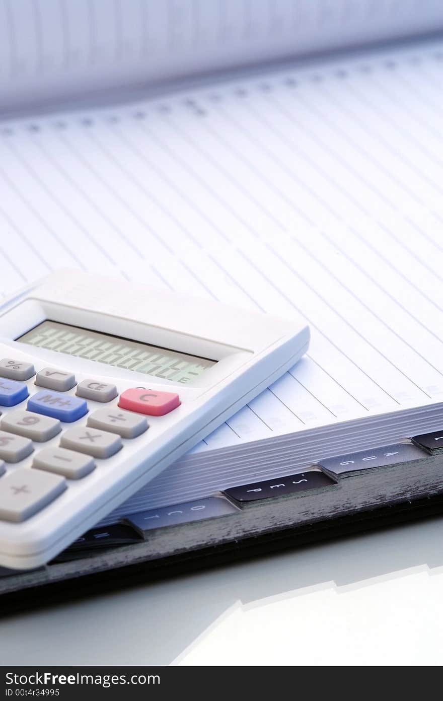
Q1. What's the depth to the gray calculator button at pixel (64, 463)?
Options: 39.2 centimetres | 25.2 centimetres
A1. 25.2 centimetres

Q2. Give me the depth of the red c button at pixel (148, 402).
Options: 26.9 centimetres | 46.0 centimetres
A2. 26.9 centimetres

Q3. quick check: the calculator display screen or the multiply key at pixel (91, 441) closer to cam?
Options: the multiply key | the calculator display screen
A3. the multiply key

